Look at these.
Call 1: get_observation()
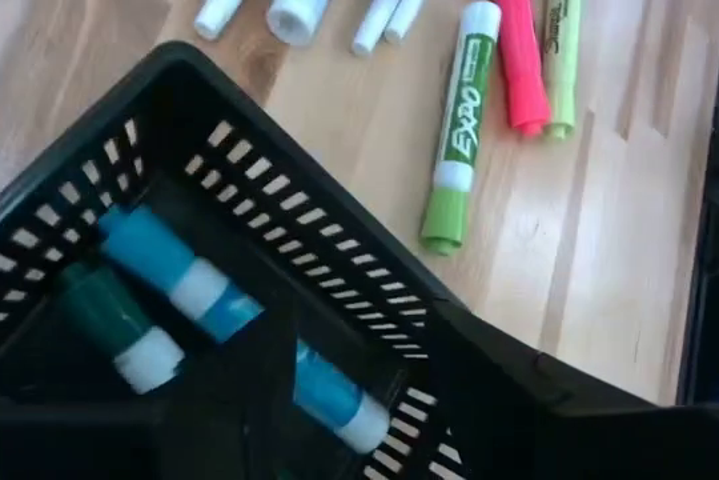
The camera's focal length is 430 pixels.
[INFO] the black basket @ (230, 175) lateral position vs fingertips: Left by 38 mm
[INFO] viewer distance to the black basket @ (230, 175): 128 mm
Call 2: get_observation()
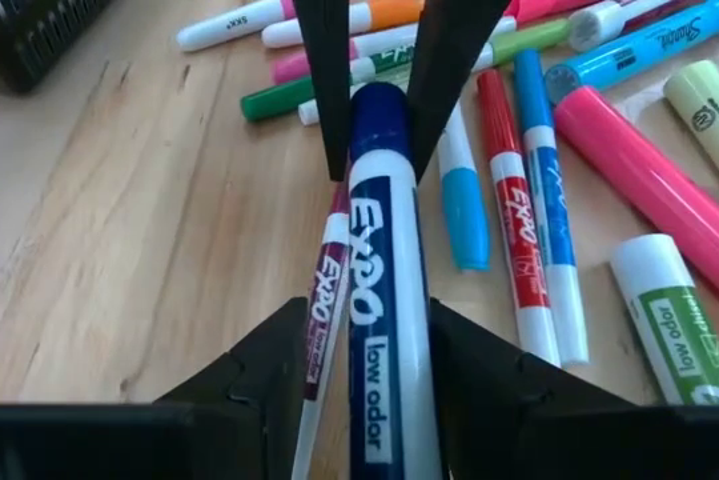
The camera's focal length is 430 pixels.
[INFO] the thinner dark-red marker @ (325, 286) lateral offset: Left by 10 mm
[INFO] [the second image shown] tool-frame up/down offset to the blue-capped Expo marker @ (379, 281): Up by 19 mm
